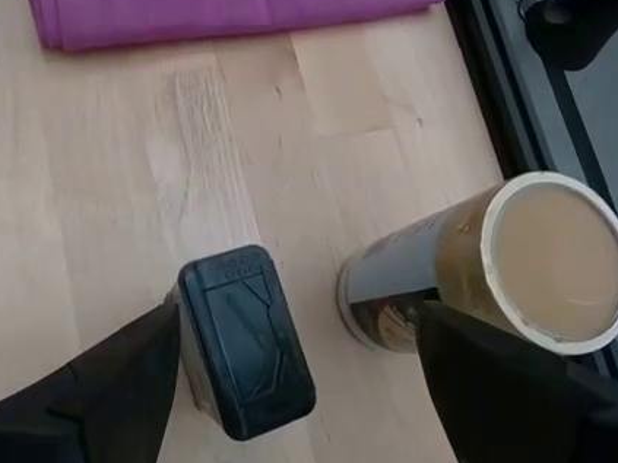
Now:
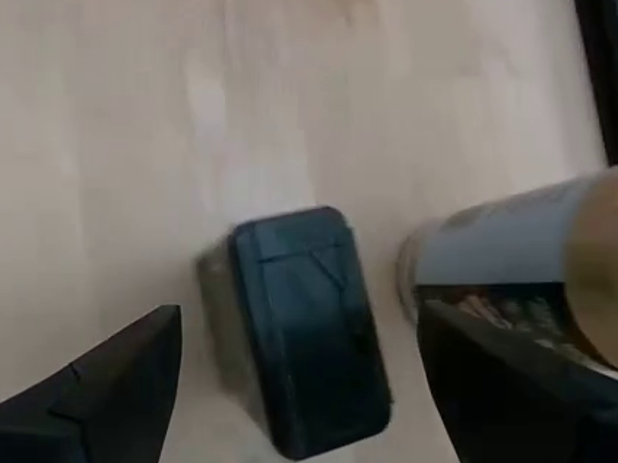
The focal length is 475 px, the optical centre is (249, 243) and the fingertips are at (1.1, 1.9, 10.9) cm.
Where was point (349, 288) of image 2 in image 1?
[274, 304]
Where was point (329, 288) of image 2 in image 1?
[258, 306]
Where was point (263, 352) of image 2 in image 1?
[212, 361]
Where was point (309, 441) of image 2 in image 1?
[249, 426]
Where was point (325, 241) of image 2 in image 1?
[252, 271]
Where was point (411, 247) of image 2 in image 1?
[345, 274]
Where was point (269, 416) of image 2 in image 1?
[220, 411]
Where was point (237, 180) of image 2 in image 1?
[196, 228]
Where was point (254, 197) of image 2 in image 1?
[211, 242]
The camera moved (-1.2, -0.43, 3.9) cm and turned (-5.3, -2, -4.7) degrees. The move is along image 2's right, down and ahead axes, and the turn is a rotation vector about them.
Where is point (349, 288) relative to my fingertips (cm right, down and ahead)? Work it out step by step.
In image 1: (274, 304)
Lens distortion: small
Without the rotation = (274, 304) rotated by (5.3, 2, 4.7) degrees = (287, 262)
Shift in x = 287 - 349 = -62 px
Pixels from centre = 287 - 249 = 38 px
Depth = (focal length * move right - pixels from centre * move ahead) / shift = (475 * (-1.2) - 38 * 3.9) / (-62) = (-570 - 148.2) / (-62) = -718.2 / (-62) = 11.6 cm
Right of the camera = (x - centre x) * depth / focal length = (349 - 249) * 11.6 / 475 = 2.4 cm
Down from the camera = (y - centre y) * depth / focal length = (288 - 243) * 11.6 / 475 = 1.1 cm
Offset = (right, down, depth) - fingertips = (2.4, 1.1, 11.6) - (1.1, 1.9, 10.9) = (1.3, -0.8, 0.7) cm
Would closing now pinch that exact spot? maybe
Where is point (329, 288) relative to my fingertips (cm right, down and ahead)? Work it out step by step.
In image 1: (258, 306)
Lens distortion: small
Without the rotation = (258, 306) rotated by (5.3, 2, 4.7) degrees = (271, 263)
Shift in x = 271 - 329 = -58 px
Pixels from centre = 271 - 249 = 22 px
Depth = (focal length * move right - pixels from centre * move ahead) / shift = (475 * (-1.2) - 22 * 3.9) / (-58) = (-570 - 85.8) / (-58) = -655.8 / (-58) = 11.3 cm
Right of the camera = (x - centre x) * depth / focal length = (329 - 249) * 11.3 / 475 = 1.9 cm
Down from the camera = (y - centre y) * depth / focal length = (288 - 243) * 11.3 / 475 = 1.1 cm
Offset = (right, down, depth) - fingertips = (1.9, 1.1, 11.3) - (1.1, 1.9, 10.9) = (0.8, -0.8, 0.4) cm
Would closing now pinch that exact spot? maybe
